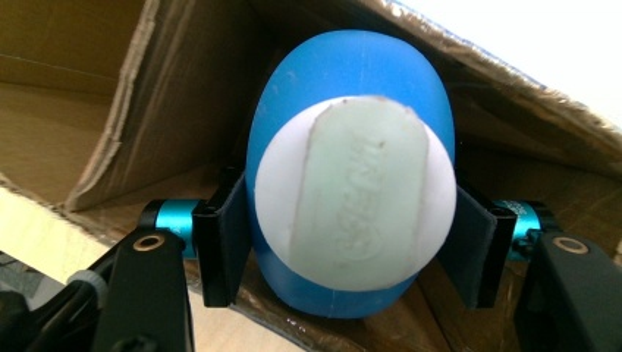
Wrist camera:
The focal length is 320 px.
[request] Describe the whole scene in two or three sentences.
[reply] A black gripper with shiny teal parts has its two fingers on either side of a blue container with a round white top, seen from above. The container is in an open brown cardboard box with a divider. Part of a light wood-coloured surface shows at the lower left, and a bright white area fills the upper right corner.
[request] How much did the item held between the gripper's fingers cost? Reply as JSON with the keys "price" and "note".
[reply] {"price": null, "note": "The photo doesn't show what it cost, so I can't tell."}
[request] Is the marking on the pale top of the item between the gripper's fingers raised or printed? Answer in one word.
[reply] Raised
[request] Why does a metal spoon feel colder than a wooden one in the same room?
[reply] Metal conducts heat away from your hand faster than wood does.
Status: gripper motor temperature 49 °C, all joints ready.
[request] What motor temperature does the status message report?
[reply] 49 °C
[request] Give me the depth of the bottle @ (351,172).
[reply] 0.064 m.
